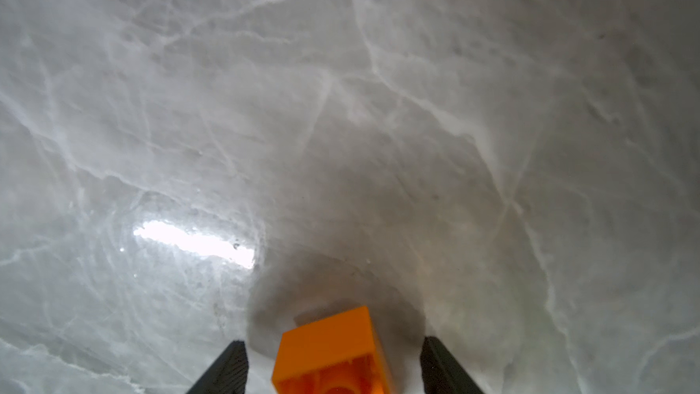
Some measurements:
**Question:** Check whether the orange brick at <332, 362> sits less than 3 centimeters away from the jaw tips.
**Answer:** Yes

